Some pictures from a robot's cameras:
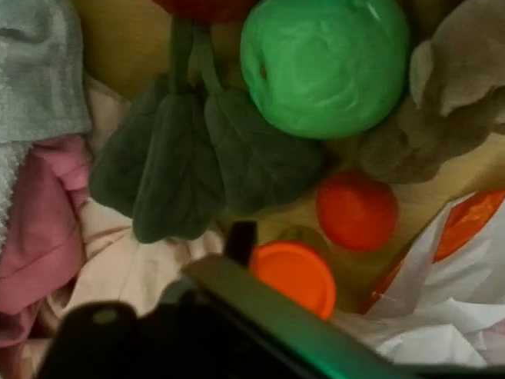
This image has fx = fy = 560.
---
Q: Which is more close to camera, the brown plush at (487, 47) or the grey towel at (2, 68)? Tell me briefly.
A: The brown plush, it seems.
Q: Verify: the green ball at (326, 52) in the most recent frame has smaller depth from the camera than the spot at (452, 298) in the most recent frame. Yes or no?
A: yes
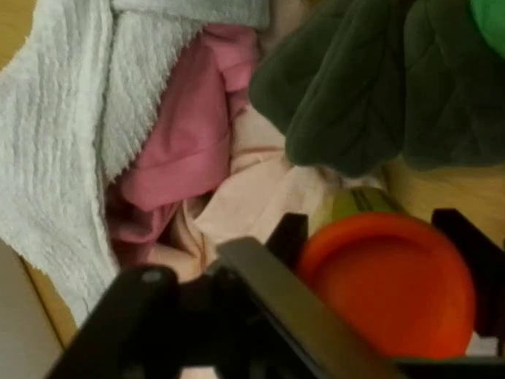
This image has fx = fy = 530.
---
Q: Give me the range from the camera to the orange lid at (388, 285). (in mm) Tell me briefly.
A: Estimated at 128 mm.
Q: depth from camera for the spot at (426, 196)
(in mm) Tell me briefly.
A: 256 mm.
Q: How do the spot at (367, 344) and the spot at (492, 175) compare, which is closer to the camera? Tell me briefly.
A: The closer one is the spot at (367, 344).
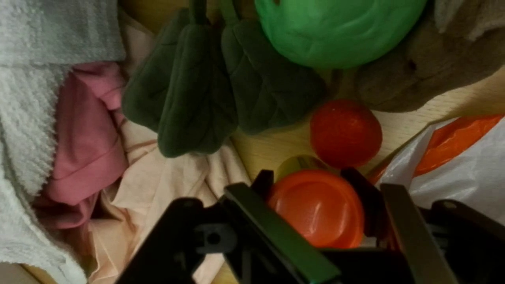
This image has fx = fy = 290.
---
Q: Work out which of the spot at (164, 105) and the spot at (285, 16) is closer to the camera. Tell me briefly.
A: Going with the spot at (285, 16).
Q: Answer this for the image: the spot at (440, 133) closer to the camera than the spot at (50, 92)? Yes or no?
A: no
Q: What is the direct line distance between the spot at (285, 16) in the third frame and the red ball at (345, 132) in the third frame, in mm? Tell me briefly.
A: I'd say 82 mm.
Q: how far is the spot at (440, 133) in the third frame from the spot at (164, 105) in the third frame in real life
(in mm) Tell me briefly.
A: Roughly 175 mm in a straight line.
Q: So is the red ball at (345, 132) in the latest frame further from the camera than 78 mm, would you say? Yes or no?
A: yes
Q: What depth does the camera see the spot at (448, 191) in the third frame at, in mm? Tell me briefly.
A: I'd say 176 mm.
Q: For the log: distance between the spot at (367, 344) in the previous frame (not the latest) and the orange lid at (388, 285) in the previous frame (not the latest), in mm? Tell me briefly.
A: Somewhere around 42 mm.
